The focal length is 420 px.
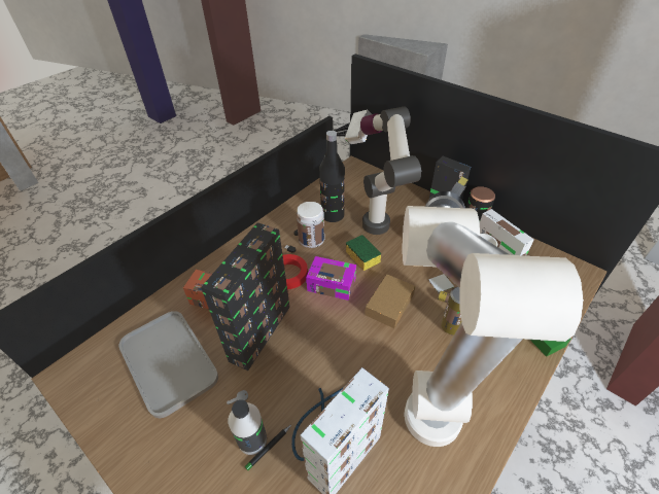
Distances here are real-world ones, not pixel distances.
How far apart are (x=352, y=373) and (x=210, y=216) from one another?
0.684 meters

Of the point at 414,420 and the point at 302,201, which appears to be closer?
the point at 414,420

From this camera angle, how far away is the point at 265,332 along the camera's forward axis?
1024mm

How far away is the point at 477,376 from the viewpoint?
604mm

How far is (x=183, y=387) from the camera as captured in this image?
97.0 centimetres

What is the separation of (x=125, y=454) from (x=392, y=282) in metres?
0.729

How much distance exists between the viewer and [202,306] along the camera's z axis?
1.126m

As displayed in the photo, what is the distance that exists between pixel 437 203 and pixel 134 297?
95.0 cm

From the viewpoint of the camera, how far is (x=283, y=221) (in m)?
1.369

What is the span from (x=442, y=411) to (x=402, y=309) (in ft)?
1.043

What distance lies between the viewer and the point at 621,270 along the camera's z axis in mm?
2341

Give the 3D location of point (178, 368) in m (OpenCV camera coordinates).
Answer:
(-0.359, 0.291, 1.003)

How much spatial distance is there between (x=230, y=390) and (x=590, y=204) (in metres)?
1.041

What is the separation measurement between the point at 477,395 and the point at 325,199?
0.690 meters

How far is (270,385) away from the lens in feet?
3.192

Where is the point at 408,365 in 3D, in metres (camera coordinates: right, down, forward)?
(0.187, 0.283, 1.002)

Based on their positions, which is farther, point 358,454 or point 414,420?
point 414,420

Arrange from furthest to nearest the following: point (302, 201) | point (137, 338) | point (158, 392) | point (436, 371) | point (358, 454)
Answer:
point (302, 201) → point (137, 338) → point (158, 392) → point (358, 454) → point (436, 371)

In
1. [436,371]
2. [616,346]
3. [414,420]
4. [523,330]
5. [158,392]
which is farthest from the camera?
[616,346]

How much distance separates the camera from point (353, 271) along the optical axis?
44.67 inches

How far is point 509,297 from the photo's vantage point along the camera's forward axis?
0.424 metres

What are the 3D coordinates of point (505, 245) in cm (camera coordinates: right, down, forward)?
(50.9, -0.4, 122.2)

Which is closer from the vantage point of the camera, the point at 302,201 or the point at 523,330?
the point at 523,330
